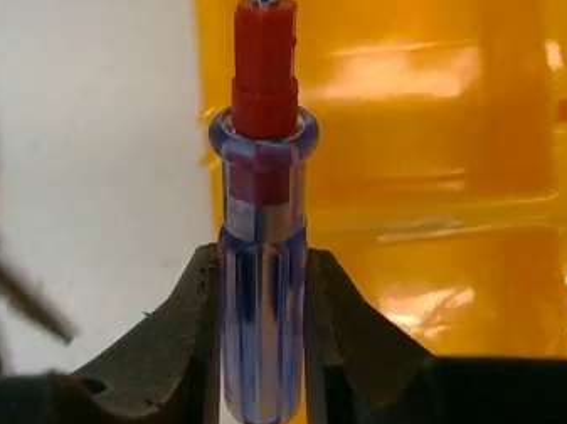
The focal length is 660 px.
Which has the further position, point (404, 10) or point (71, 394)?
point (404, 10)

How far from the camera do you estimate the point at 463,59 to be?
0.278m

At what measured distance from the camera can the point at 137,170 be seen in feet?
0.974

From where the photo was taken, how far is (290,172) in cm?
11.6

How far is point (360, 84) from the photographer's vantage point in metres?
0.282

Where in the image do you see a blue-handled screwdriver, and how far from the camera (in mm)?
(266,110), 112 mm

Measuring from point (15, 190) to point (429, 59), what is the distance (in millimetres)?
195

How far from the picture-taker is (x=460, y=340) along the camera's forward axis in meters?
0.295

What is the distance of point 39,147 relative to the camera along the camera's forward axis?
0.977 ft

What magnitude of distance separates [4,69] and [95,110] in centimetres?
4.6

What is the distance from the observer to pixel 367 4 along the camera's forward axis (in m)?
0.277

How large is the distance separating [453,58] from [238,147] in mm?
190

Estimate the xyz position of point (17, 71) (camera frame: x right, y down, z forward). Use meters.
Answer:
(-0.121, -0.064, 0.293)

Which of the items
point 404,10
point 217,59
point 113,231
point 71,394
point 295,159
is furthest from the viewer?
point 113,231

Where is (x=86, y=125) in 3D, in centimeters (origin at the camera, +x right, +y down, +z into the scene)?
(-8.9, -3.9, 29.5)

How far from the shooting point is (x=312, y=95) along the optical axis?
283 mm

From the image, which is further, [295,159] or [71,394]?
[295,159]

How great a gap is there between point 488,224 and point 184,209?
0.444 ft
